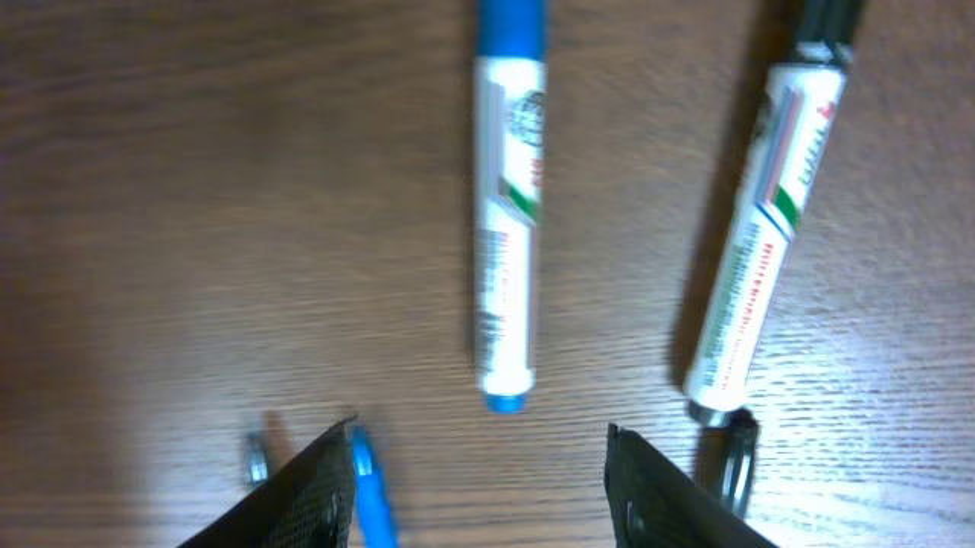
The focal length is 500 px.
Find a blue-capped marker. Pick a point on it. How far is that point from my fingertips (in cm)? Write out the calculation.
Where the fingertips would meet: at (481, 453), depth ≈ 9.5 cm
Blue-capped marker: at (509, 67), depth ≈ 12.0 cm
Ahead = object depth - fingertip depth = 12.0 - 9.5 = 2.5 cm
Right of the fingertips ≈ 0.7 cm
Down from the fingertips ≈ -8.5 cm
Total distance = √(ahead² + right² + down²) = √(2.5² + 0.7² + (-8.5)²) = 8.9 cm
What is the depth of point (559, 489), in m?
0.179
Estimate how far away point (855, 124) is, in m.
0.131
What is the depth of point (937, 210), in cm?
13.6
